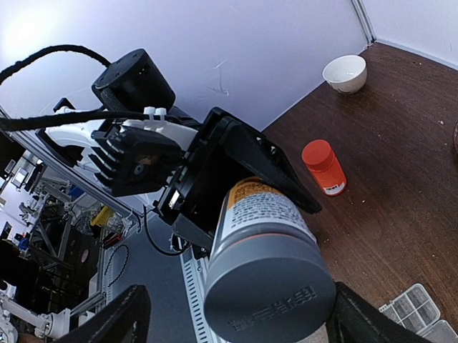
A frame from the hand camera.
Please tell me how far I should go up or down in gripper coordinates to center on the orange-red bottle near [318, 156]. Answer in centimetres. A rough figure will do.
Down by 4 centimetres
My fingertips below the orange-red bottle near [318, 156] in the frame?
Yes
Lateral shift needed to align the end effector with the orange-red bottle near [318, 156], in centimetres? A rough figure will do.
Right by 14 centimetres
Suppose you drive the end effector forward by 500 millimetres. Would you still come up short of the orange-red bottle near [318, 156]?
No
